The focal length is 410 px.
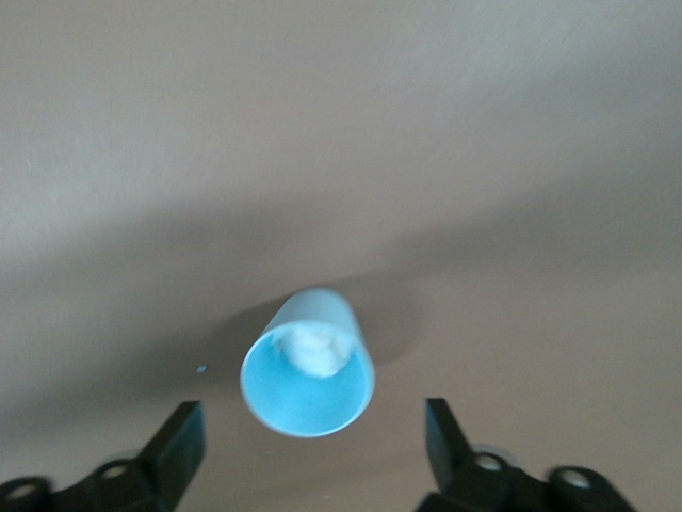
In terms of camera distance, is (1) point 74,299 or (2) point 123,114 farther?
(1) point 74,299

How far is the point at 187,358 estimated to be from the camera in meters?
0.32

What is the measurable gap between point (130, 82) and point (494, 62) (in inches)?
9.25

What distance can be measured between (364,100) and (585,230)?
182mm

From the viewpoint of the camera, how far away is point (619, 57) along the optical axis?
26.1 cm

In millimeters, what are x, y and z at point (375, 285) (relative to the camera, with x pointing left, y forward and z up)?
(-24, 306, -20)

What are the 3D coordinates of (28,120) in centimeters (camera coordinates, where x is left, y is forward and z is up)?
(20.9, 27.1, 9.1)

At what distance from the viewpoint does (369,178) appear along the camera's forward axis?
0.28 m

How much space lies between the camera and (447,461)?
11.8cm

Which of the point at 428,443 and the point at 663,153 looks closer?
the point at 428,443

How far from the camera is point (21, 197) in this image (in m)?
0.28

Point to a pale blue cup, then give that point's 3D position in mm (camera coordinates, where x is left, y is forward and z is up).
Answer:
[309, 368], at (24, 295, -79)

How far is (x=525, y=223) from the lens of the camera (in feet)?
0.96

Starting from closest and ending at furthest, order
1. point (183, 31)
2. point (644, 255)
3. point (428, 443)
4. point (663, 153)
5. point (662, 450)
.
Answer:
point (428, 443) → point (183, 31) → point (663, 153) → point (644, 255) → point (662, 450)

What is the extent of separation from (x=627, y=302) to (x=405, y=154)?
0.20 m

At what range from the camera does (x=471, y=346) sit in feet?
1.05

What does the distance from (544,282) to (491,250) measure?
48 millimetres

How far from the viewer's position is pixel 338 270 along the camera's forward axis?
303 mm
